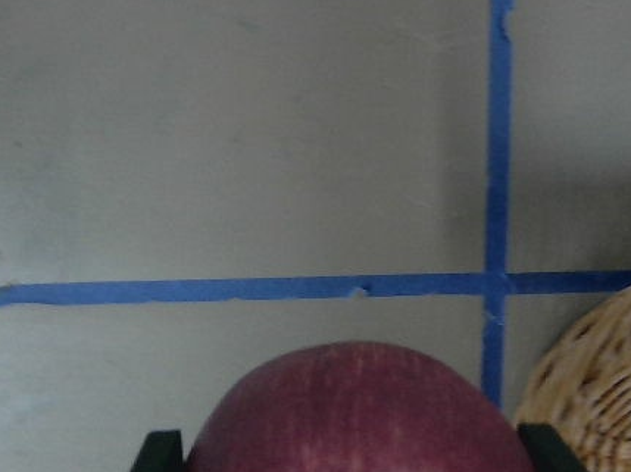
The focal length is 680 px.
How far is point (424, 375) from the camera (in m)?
0.141
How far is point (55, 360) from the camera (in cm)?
30.3
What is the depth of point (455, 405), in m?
0.134
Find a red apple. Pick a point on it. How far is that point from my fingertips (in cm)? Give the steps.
Where the fingertips would meet: pixel (346, 453), depth ≈ 16.0 cm
Red apple: pixel (349, 450), depth ≈ 12.0 cm
Ahead = object depth − fingertip depth = 12.0 − 16.0 = -4.0 cm
Right of the fingertips ≈ -0.2 cm
Down from the fingertips ≈ -1.5 cm
Straight-line distance = √(ahead² + right² + down²) = √((-4.0)² + (-0.2)² + (-1.5)²) = 4.3 cm
